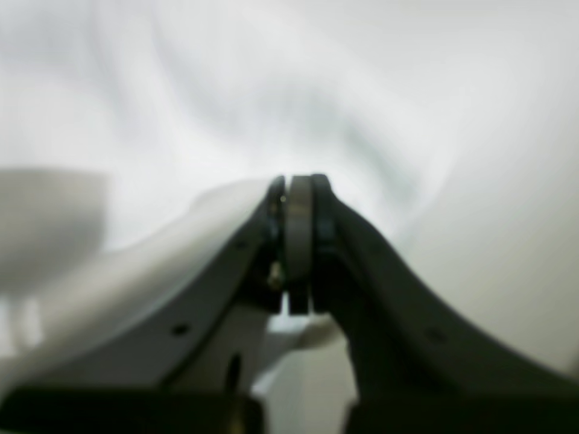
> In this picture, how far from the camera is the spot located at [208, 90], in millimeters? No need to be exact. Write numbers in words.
one hundred thirty-six millimetres
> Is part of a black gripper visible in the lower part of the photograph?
Yes, it is.
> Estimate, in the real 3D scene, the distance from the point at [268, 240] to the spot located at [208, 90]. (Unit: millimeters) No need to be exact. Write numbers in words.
seventy-seven millimetres
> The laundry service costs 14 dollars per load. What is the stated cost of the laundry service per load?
14 dollars
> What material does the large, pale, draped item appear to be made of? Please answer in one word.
Fabric
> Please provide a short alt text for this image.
A black gripper is seen close to blurry, white, cloth-like material.
